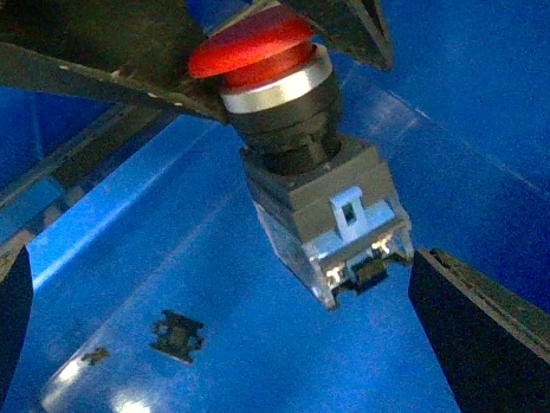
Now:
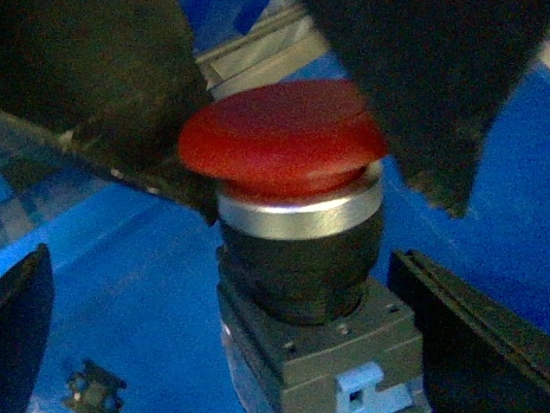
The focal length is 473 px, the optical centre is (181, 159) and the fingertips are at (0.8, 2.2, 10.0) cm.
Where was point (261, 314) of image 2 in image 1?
[273, 175]
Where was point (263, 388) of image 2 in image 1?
[285, 226]
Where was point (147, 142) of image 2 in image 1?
[167, 73]
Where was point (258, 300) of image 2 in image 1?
[270, 167]
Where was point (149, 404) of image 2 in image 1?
[225, 336]
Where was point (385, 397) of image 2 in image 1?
[371, 211]
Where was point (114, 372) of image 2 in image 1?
[190, 316]
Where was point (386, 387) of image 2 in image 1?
[370, 203]
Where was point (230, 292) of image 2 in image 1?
[252, 173]
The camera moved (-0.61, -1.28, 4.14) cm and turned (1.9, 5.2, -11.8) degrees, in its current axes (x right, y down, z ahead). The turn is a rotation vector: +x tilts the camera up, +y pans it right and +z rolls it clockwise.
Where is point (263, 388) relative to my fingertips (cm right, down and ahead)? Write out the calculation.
In image 1: (285, 226)
Lens distortion: small
With the camera's turn undone = (285, 226) rotated by (-1.9, -5.2, 11.8) degrees = (224, 256)
Parallax in y = 256 − 388 = -132 px
Pixels from centre = 256 − 159 = 97 px
Depth = (focal length × move down − pixels from centre × move ahead) / parallax = (473 × (-1.28) − 97 × 4.14) / (-132) = (-605.44 − 401.58) / (-132) = -1007.02 / (-132) = 7.6 cm
Right of the camera = (x − centre x) × depth / focal length = (263 − 181) × 7.6 / 473 = 1.3 cm
Down from the camera = (y − centre y) × depth / focal length = (388 − 159) × 7.6 / 473 = 3.7 cm
From the fingertips = (right, down, depth) − fingertips = (1.3, 3.7, 7.6) − (0.8, 2.2, 10.0) = (0.5, 1.5, -2.4) cm
Between the fingers? maybe
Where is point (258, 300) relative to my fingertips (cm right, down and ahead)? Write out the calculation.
In image 1: (270, 167)
Lens distortion: small
With the camera's turn undone = (270, 167) rotated by (-1.9, -5.2, 11.8) degrees = (222, 196)
Parallax in y = 196 − 300 = -104 px
Pixels from centre = 196 − 159 = 37 px
Depth = (focal length × move down − pixels from centre × move ahead) / parallax = (473 × (-1.28) − 37 × 4.14) / (-104) = (-605.44 − 153.18) / (-104) = -758.62 / (-104) = 7.3 cm
Right of the camera = (x − centre x) × depth / focal length = (258 − 181) × 7.3 / 473 = 1.2 cm
Down from the camera = (y − centre y) × depth / focal length = (300 − 159) × 7.3 / 473 = 2.2 cm
From the fingertips = (right, down, depth) − fingertips = (1.2, 2.2, 7.3) − (0.8, 2.2, 10.0) = (0.4, 0.0, -2.7) cm
Between the fingers? maybe
